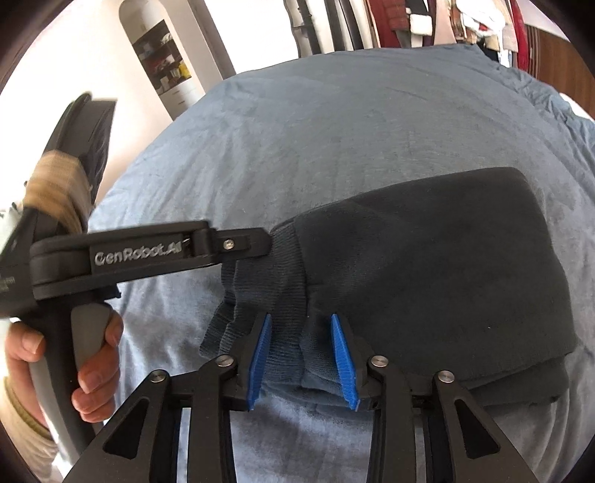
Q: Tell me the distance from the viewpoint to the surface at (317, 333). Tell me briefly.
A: Roughly 0.127 meters from the viewpoint.
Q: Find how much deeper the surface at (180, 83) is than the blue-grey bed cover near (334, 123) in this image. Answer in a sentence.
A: The surface at (180, 83) sits 1.832 meters further back.
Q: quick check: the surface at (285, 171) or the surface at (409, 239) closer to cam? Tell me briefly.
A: The surface at (409, 239), I think.
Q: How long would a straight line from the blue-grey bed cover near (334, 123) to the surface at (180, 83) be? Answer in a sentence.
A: My estimate is 3.295 meters.
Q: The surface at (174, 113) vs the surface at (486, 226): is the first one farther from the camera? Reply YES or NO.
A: YES
